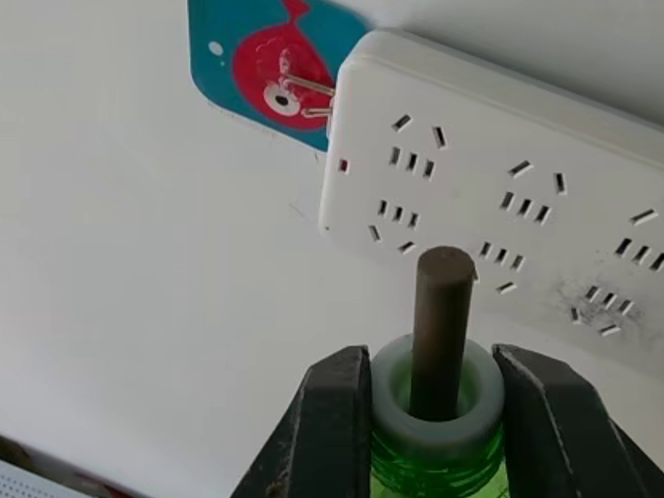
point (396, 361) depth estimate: 9 cm
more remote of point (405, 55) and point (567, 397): Point (405, 55)
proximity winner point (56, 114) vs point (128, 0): Point (128, 0)
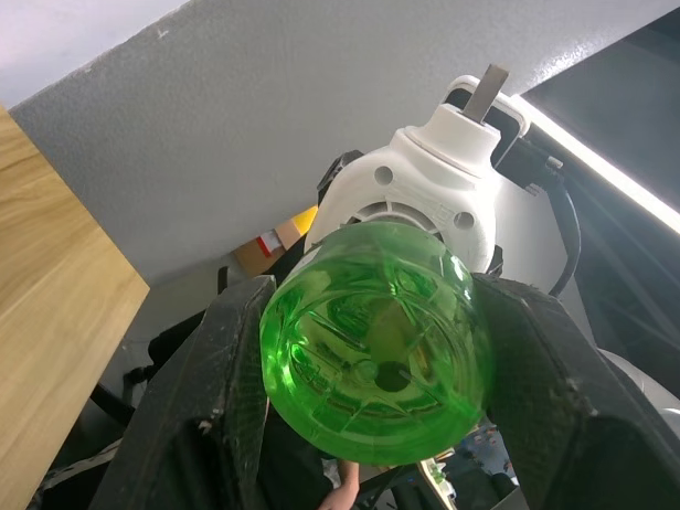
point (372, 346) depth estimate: 8 cm
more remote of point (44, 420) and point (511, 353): Point (44, 420)
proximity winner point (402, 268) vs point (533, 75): Point (402, 268)
